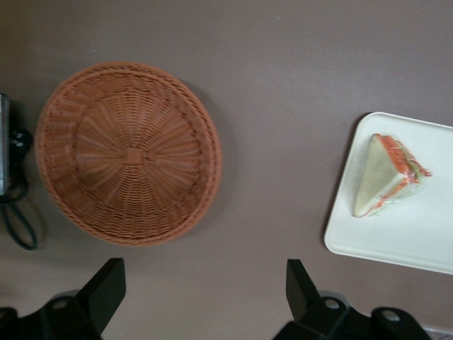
Query: need to line the fingers up with the sandwich near (391,176), which way, left or right?
Result: right
Query: need to line the fingers up with the round reddish-brown wicker basket near (127,152), which way, left or right?
Result: left
Query: Give the along-axis distance from the fingertip plane to the sandwich near (391,176). Give it in mm.
Result: 244 mm
Query: By how much should the gripper move forward to bring its tips level with the round reddish-brown wicker basket near (127,152) in mm?
Result: 315 mm
Query: wrist view, how much up or down to line the jaws with the round reddish-brown wicker basket near (127,152) in mm?
Result: up by 37 mm
